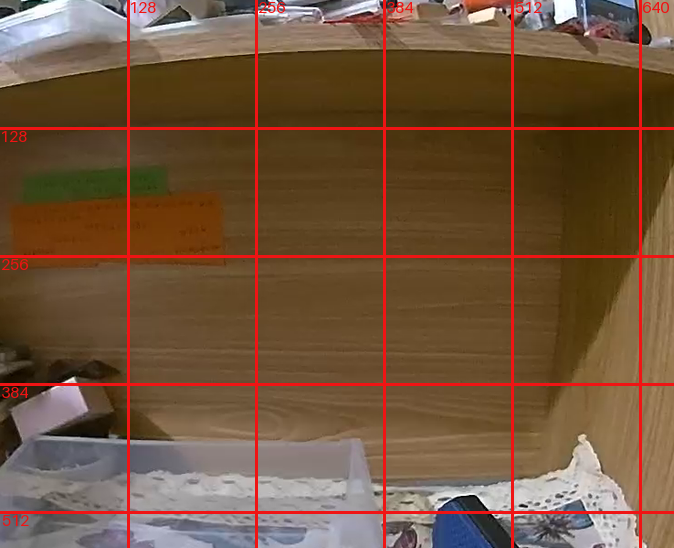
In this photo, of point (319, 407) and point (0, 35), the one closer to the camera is point (0, 35).
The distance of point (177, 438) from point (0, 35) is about 40 cm.
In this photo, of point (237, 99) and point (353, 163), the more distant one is point (353, 163).
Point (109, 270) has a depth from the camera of 49 cm.
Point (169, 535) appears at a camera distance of 38 cm.
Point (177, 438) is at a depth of 51 cm.
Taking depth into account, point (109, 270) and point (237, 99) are 21 cm apart.
